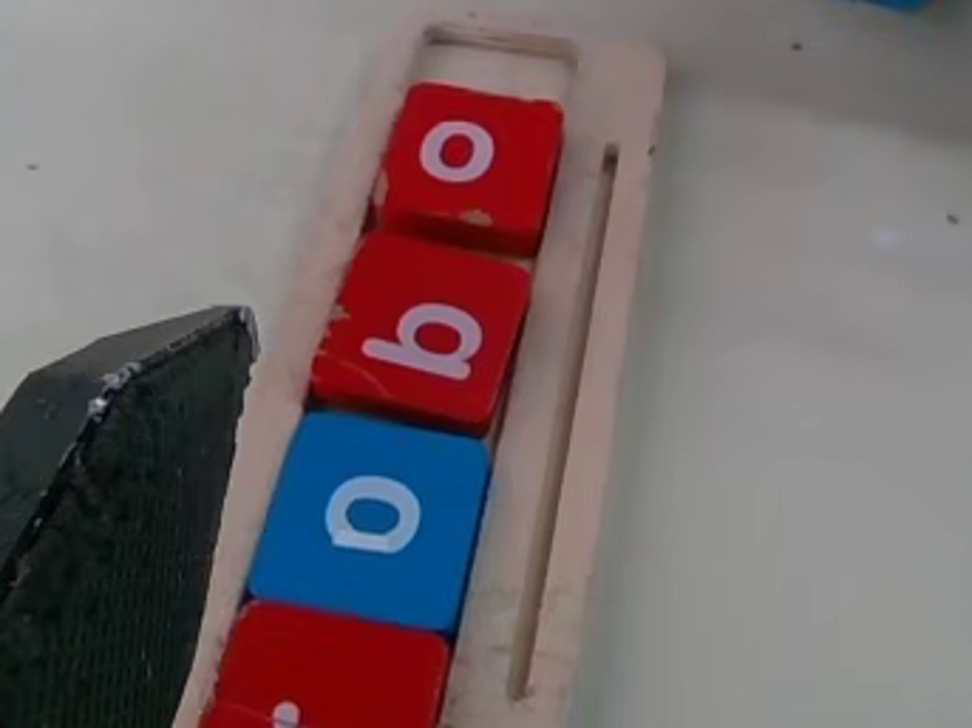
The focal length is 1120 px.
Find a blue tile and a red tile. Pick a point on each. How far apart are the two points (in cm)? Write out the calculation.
Blue tile: at (378, 499), depth ~ 17.0 cm
Red tile: at (420, 332), depth ~ 18.6 cm
Gap across the image ~ 2.5 cm
Depth gap = 18.6 - 17.0 = 1.6 cm
Straight-line distance = sqrt(gap across the image**2 + depth gap**2) = sqrt(2.5**2 + 1.6**2) = 3.0 cm
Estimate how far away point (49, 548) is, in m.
0.064
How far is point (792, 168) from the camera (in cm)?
22.2
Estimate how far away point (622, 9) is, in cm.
24.6
